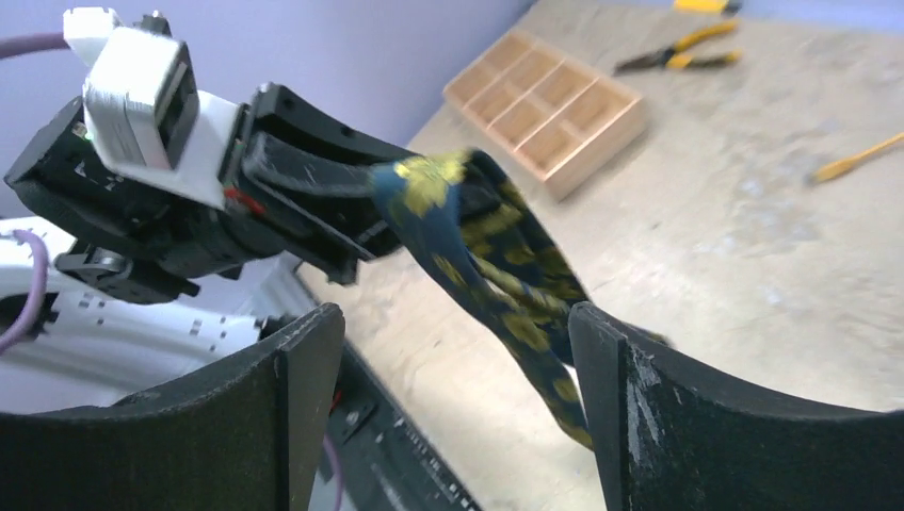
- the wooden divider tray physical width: 6.3 inches.
